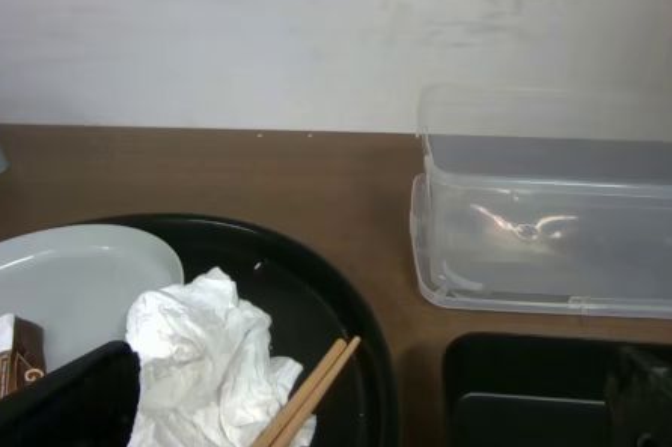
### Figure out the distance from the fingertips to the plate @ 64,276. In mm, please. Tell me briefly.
Looks like 351 mm.

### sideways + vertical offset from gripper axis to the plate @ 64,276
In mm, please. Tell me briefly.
Go 228 mm to the left and 137 mm down.

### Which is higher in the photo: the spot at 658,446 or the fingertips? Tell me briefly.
In the photo, the fingertips appear higher than the spot at 658,446.

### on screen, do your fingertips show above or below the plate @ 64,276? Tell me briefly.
The fingertips appear below the plate @ 64,276 in the shot.

